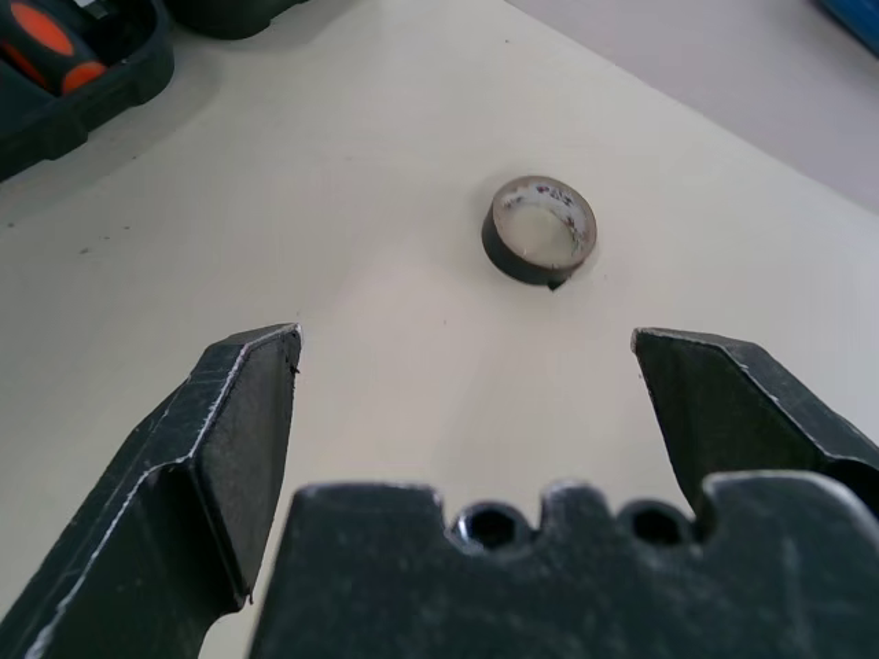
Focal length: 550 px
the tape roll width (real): 2in.
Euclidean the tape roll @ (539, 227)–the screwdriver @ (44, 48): 9in.
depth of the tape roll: 11in.
